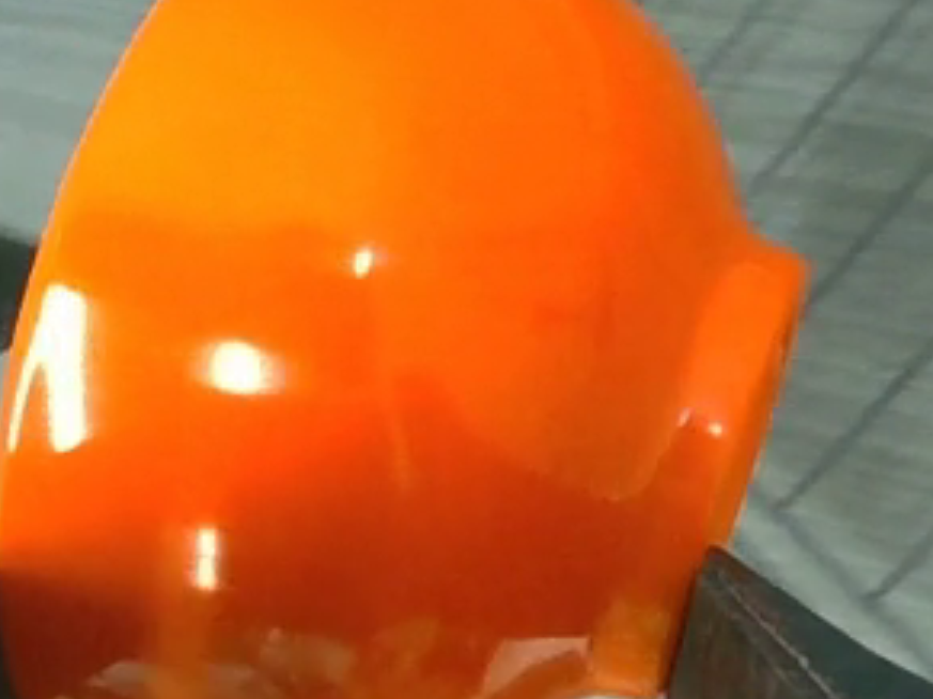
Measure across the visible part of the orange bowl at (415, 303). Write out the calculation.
Real span: about 6.9 cm
Opposite edges: (44, 249), (746, 483)
Span in the image = sqrt((746 - 44)^2 + (483 - 249)^2) = 740 px
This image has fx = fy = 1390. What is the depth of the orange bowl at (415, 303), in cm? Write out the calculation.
Depth = focal length * real span / span in the image = 1390 * 6.9 / 740 = 13.0 cm
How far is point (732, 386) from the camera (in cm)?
13.2
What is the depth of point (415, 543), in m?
0.121
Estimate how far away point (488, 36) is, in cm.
12.8
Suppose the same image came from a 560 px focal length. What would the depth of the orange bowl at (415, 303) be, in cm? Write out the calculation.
Depth = focal length * real span / span in the image = 560 * 6.9 / 740 = 5.2 cm
